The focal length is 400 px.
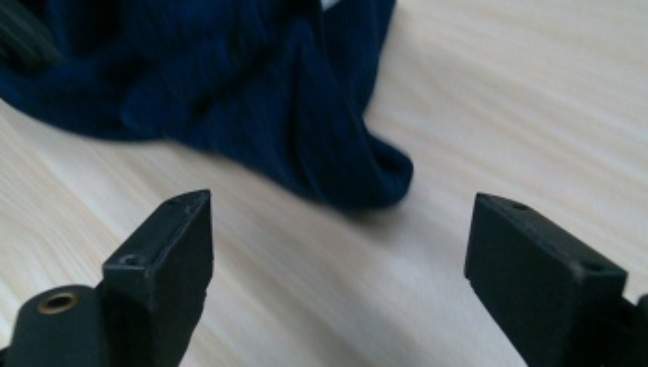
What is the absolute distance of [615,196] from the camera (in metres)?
0.161

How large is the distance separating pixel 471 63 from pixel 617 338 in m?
0.160

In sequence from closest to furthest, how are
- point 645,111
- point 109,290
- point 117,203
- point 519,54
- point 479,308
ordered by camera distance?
point 109,290, point 479,308, point 117,203, point 645,111, point 519,54

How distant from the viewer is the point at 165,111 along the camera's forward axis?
162mm

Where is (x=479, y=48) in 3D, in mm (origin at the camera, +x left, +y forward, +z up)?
(-78, 206, 68)

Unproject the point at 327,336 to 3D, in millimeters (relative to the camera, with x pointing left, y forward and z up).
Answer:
(-1, 135, -52)

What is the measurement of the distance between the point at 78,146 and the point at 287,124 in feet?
0.361

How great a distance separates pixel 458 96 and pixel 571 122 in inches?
1.90

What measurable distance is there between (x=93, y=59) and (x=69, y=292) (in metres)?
0.140

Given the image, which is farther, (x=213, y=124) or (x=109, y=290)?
(x=213, y=124)

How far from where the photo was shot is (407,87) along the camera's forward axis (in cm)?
19.3

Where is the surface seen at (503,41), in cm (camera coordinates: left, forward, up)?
(-9.0, 20.9, 7.2)

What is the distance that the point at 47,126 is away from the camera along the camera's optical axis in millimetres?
184

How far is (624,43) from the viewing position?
0.206m

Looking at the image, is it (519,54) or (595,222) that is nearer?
(595,222)

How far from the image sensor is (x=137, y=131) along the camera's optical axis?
175mm

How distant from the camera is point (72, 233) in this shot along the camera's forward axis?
15.4cm

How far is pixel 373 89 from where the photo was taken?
0.631 ft

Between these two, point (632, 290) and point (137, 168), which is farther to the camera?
point (137, 168)

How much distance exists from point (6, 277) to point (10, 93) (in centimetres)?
8.8

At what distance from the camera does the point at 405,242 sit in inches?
5.98

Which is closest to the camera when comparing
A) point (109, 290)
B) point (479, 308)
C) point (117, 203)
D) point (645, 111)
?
point (109, 290)

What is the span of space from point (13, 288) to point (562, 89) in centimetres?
24.5
